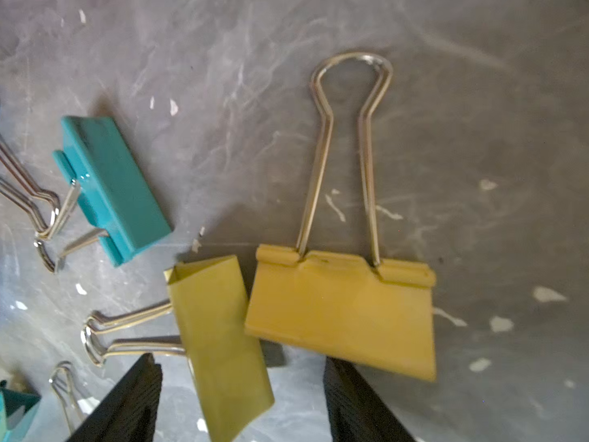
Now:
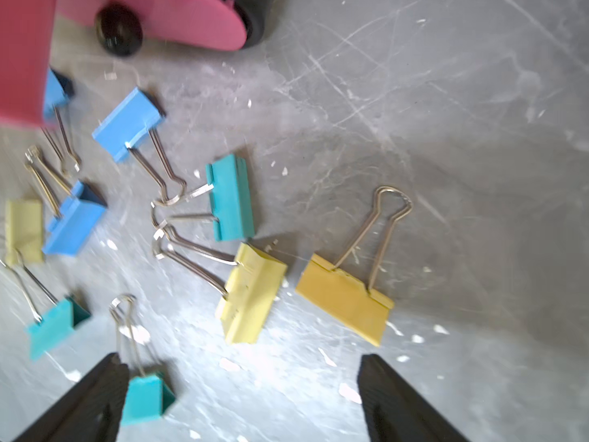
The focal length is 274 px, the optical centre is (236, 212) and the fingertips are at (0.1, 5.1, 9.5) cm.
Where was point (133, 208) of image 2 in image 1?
[21, 250]
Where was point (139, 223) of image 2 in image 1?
[33, 267]
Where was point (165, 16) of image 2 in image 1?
out of view
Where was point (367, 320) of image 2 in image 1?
[395, 328]
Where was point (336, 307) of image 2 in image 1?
[330, 330]
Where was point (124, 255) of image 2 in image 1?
[38, 314]
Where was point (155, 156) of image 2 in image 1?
[10, 169]
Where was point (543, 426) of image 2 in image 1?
out of view
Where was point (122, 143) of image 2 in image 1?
out of view
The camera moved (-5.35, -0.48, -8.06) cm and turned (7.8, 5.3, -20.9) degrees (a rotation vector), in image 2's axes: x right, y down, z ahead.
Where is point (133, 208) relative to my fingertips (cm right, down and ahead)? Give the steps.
Same point in image 1: (21, 250)
Lens distortion: small
Without the rotation = (21, 250) rotated by (-7.8, -5.3, 20.9) degrees = (-31, 200)
Disparity in x = -31 − 133 = -164 px
Pixels from centre = -31 − 236 = -267 px
Depth = (focal length × move right − pixels from centre × move ahead) ÷ disparity = (274 × (-5.35) − (-267) × (-8.06)) ÷ (-164) = (-1465.9 − 2152.02) ÷ (-164) = -3617.92 ÷ (-164) = 22.1 cm
Right of the camera = (x − centre x) × depth ÷ focal length = (133 − 236) × 22.1 ÷ 274 = -8.3 cm
Down from the camera = (y − centre y) × depth ÷ focal length = (208 − 212) × 22.1 ÷ 274 = -0.3 cm
Offset = (right, down, depth) − fingertips = (-8.3, -0.3, 22.1) − (0.1, 5.1, 9.5) = (-8.4, -5.4, 12.6) cm
Between the fingers? no
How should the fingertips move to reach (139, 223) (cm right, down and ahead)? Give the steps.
Same point in image 1: (33, 267)
Lens distortion: small
Without the rotation = (33, 267) rotated by (-7.8, -5.3, 20.9) degrees = (-28, 222)
Disparity in x = -28 − 139 = -167 px
Pixels from centre = -28 − 236 = -264 px
Depth = (focal length × move right − pixels from centre × move ahead) ÷ disparity = (274 × (-5.35) − (-264) × (-8.06)) ÷ (-167) = (-1465.9 − 2127.84) ÷ (-167) = -3593.74 ÷ (-167) = 21.5 cm
Right of the camera = (x − centre x) × depth ÷ focal length = (139 − 236) × 21.5 ÷ 274 = -7.6 cm
Down from the camera = (y − centre y) × depth ÷ focal length = (223 − 212) × 21.5 ÷ 274 = 0.9 cm
Offset = (right, down, depth) − fingertips = (-7.6, 0.9, 21.5) − (0.1, 5.1, 9.5) = (-7.7, -4.2, 12.0) cm
Between the fingers? no
